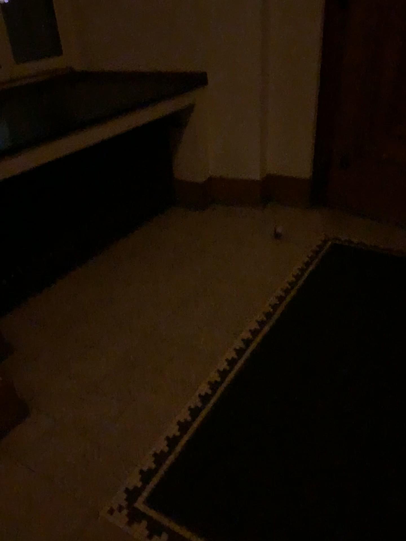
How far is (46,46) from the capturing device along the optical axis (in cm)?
340

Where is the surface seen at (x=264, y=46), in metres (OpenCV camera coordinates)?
(0.41, -1.44, 2.95)

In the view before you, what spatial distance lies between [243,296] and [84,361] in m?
0.89

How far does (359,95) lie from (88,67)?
6.45ft

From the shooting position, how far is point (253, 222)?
3.15m

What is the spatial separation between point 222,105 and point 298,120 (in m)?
0.55

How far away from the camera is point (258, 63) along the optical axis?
9.73 ft

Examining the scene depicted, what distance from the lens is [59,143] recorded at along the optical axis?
7.17 ft

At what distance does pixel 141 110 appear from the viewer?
264 centimetres

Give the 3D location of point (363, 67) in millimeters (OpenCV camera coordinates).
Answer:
(998, -1217, 2760)

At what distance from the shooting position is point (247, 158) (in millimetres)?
3297

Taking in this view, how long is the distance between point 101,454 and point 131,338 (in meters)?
0.64

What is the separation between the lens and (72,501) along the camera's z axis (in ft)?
4.87

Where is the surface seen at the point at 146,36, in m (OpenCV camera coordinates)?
(-0.39, -1.60, 3.12)

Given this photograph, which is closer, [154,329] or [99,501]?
[99,501]

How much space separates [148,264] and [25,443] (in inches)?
51.3

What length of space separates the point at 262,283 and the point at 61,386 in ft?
3.90

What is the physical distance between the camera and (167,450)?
1.63m

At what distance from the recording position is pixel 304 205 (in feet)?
10.9
